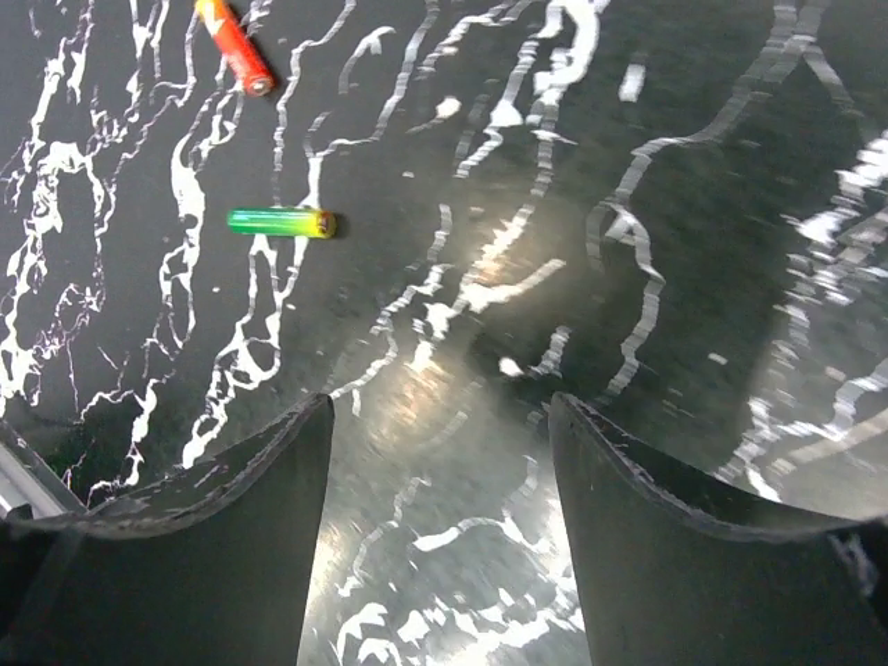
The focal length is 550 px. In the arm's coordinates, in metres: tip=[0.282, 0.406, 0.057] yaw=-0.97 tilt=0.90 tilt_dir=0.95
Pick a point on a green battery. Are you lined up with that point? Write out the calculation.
Green battery: pixel (310, 222)
Where the gripper would land, going straight down: (493, 389)
Offset right in the image ≈ -0.064 m
Offset up in the image ≈ 0.060 m
Image right, in the arm's axes = (cos(yaw), sin(yaw)) = (cos(-0.97), sin(-0.97)) = (0.565, -0.825)
Image up, in the arm's axes = (-sin(yaw), cos(yaw)) = (0.825, 0.565)
Move = offset right × image right + offset up × image up = -0.064 × (0.565, -0.825) + 0.060 × (0.825, 0.565) = (0.013, 0.087) m
Target = tip + move = (0.282, 0.406) + (0.013, 0.087) = (0.295, 0.493) m
Distance to move = √(0.013² + 0.087²) = 0.088 m
Lined up (within 0.02 m)? 0.088 ≥ 0.02, so no
